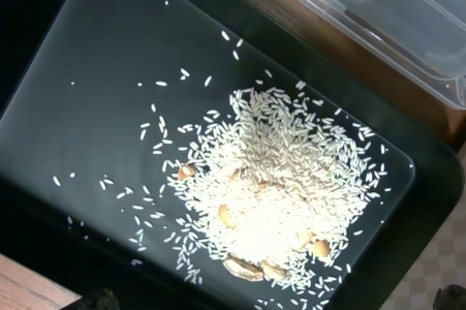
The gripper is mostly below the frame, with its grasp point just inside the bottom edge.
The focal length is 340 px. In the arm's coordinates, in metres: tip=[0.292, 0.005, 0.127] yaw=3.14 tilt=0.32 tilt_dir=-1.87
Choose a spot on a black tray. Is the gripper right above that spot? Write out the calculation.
Black tray: at (177, 309)
Going straight down, the gripper lands at: (255, 208)
Error right in the image ≈ -0.053 m
Error up in the image ≈ -0.067 m
Image right, in the arm's axes = (cos(yaw), sin(yaw)) = (cos(3.14), sin(3.14)) = (-1.000, 0.002)
Image up, in the arm's axes = (-sin(yaw), cos(yaw)) = (-0.002, -1.000)
Move = error right × image right + error up × image up = -0.053 × (-1.000, 0.002) + (-0.067) × (-0.002, -1.000) = (0.053, 0.067) m
Target = tip + move = (0.292, 0.005) + (0.053, 0.067) = (0.345, 0.072) m
Distance to move = √(0.053² + 0.067²) = 0.085 m
Lined up (within 0.02 m)? 0.085 ≥ 0.02, so no
